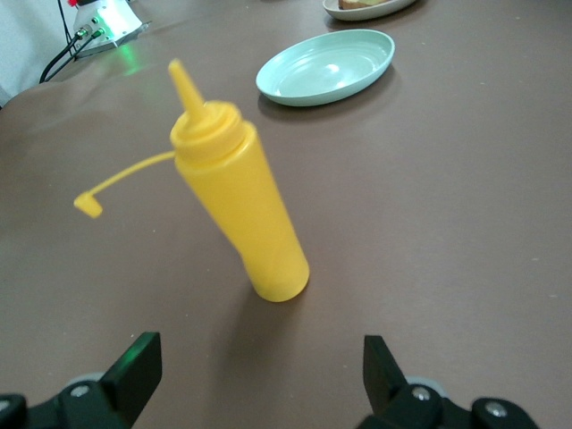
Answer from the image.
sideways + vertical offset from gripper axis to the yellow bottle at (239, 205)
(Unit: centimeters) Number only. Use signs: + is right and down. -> -1.5, -6.3
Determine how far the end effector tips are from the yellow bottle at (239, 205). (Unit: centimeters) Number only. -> 7.1
